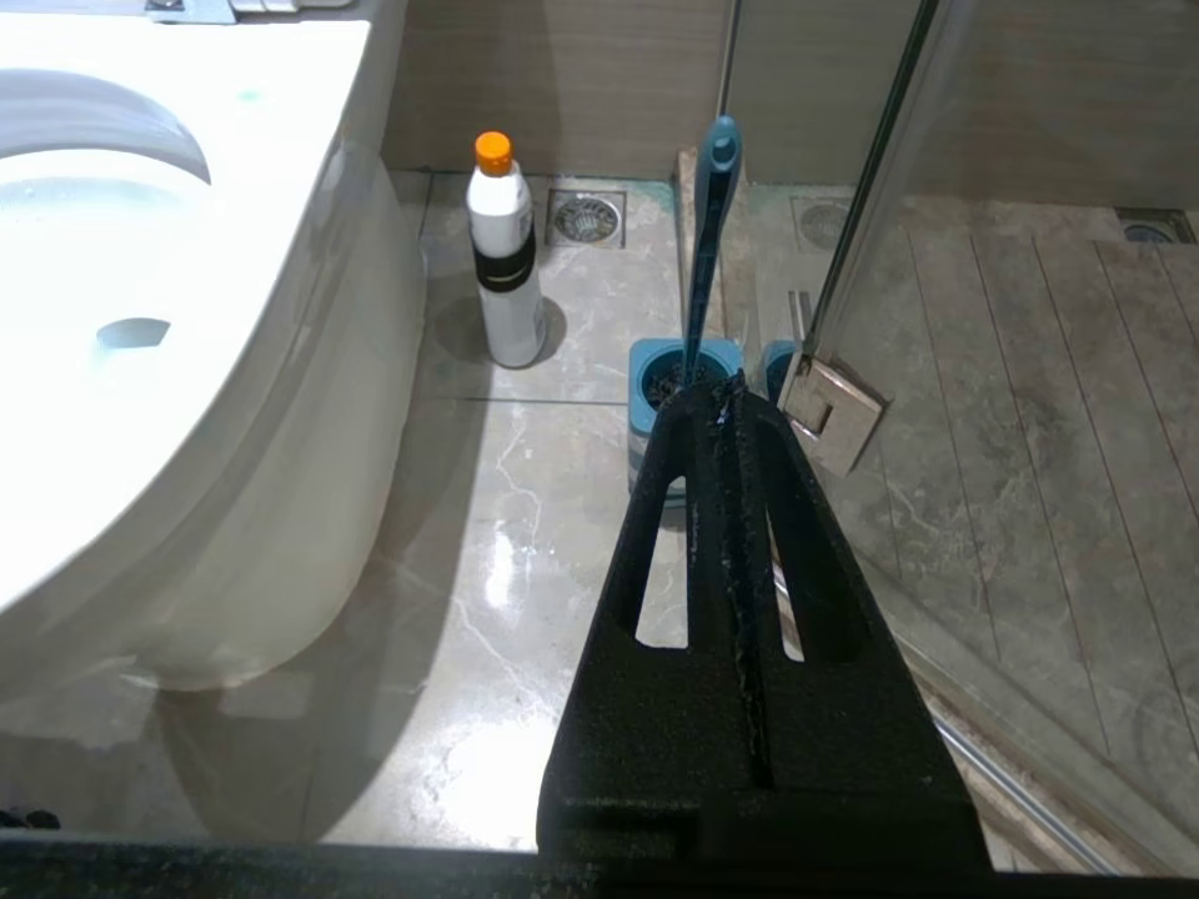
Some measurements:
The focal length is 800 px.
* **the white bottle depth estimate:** 676 mm.
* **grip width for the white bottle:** 55 mm.
